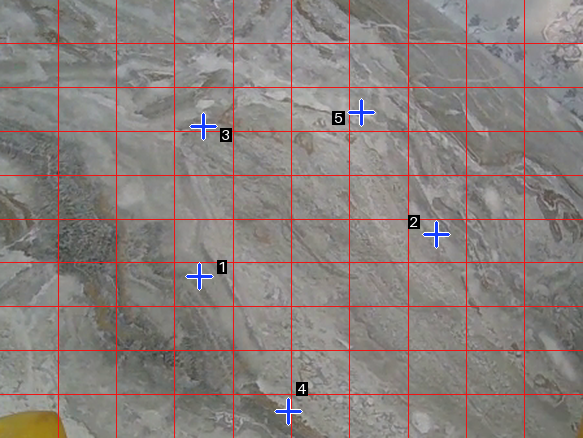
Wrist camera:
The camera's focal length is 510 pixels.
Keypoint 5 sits 33.8cm from the camera.
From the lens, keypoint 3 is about 28.1cm away.
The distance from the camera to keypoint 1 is 23.6cm.
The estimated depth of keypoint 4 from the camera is 22.0cm.
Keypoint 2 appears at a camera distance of 30.9cm.
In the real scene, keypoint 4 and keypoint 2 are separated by 14.7cm, point to point.
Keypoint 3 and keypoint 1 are 8.9cm apart.
